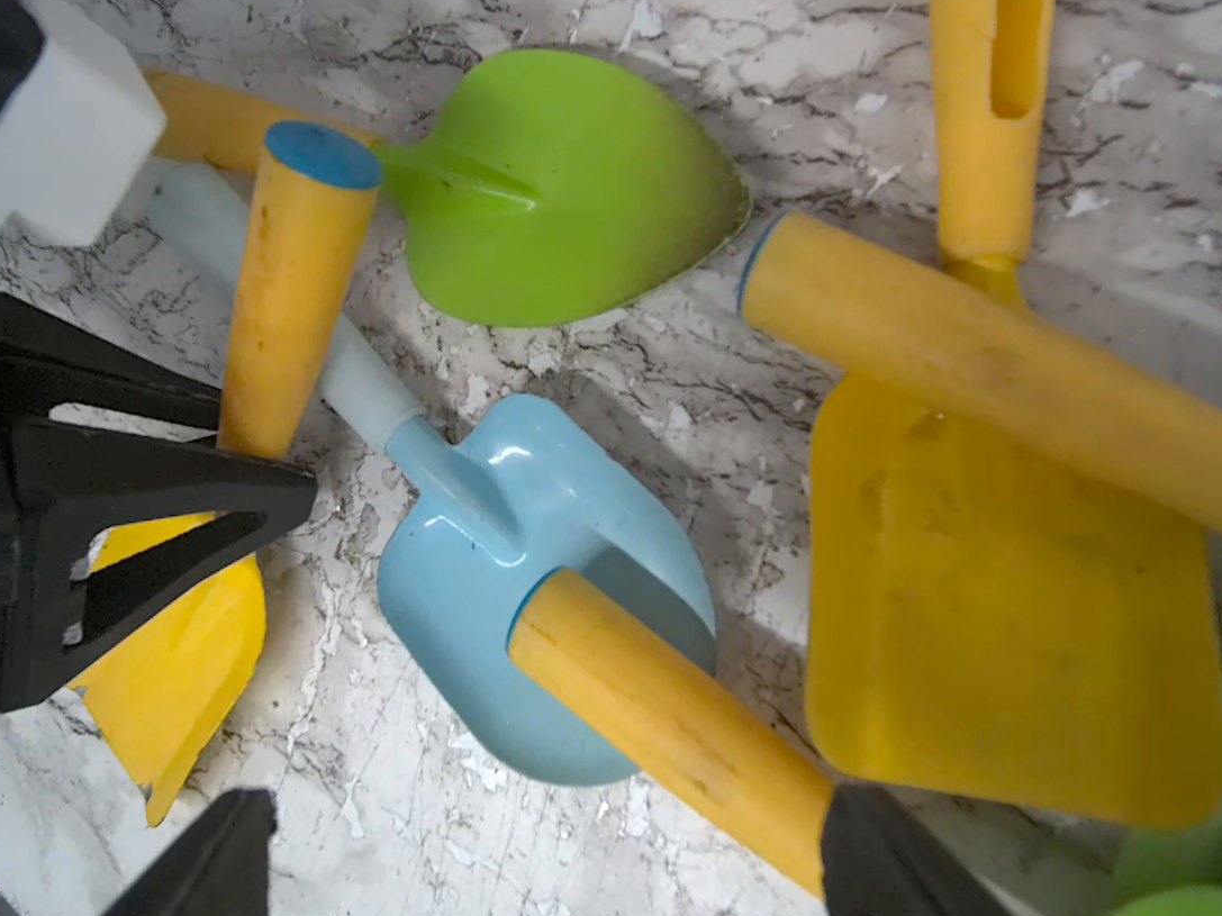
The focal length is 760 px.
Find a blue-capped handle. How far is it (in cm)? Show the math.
Position in the image: (291, 292)
Edges: (238, 282), (344, 298)
Size in pixels = √((344 - 238)² + (298 - 282)²) = 107 px
Physical size ≈ 2.3 cm
Depth = focal length × physical size / size in pixels = 760 × 2.3 / 107 = 16.3 cm
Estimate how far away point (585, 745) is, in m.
0.18
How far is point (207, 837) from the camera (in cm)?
8.7
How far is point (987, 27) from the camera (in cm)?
15.1
